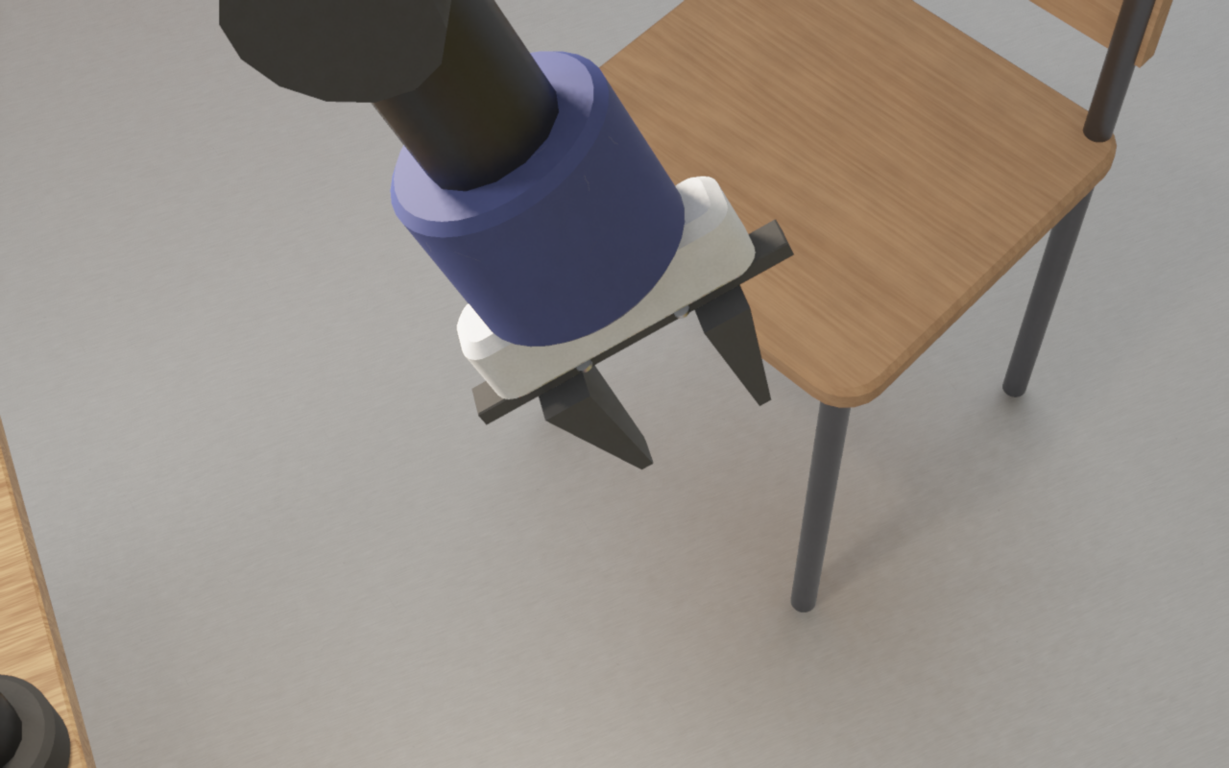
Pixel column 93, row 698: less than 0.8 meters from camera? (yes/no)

no

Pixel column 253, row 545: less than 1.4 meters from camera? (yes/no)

no

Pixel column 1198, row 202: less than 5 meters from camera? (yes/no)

yes

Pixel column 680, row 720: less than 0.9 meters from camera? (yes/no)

no

